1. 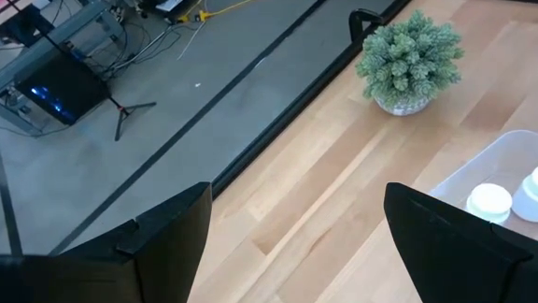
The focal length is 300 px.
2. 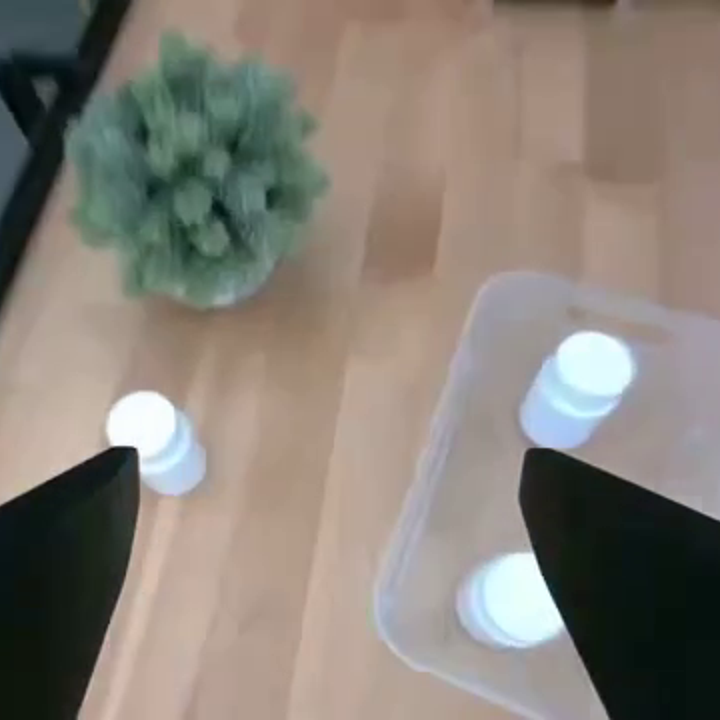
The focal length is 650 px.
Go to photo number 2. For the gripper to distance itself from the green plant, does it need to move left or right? Right.
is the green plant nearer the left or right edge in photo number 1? Right.
